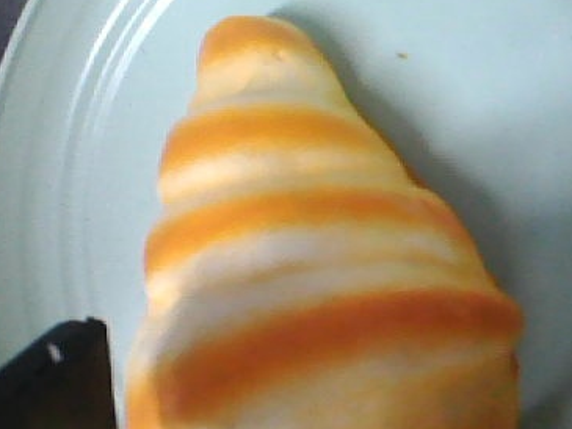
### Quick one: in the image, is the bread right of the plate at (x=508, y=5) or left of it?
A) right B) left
B

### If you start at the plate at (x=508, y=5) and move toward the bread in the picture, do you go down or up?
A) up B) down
B

